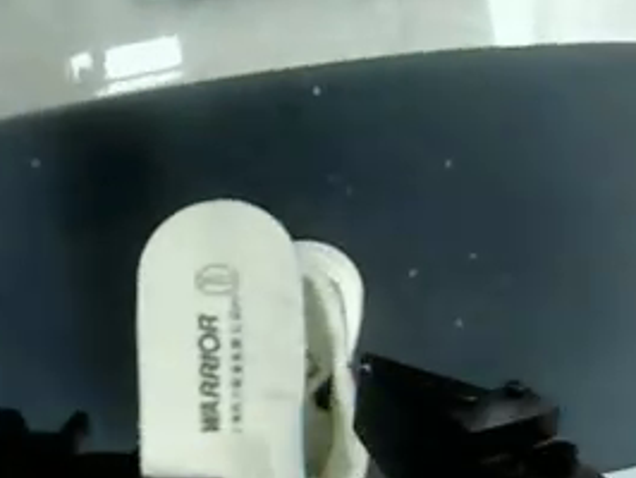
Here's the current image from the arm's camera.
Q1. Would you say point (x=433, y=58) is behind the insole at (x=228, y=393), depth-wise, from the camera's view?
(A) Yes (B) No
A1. A

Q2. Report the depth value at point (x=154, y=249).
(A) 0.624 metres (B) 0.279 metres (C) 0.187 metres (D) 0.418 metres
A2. C

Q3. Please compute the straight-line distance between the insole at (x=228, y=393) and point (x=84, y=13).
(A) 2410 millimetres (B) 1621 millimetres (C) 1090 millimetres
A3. C

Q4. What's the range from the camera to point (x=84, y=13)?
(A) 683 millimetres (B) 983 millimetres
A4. B

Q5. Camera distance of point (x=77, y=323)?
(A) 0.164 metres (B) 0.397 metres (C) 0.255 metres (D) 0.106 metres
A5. B

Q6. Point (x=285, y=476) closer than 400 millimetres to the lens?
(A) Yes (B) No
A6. A

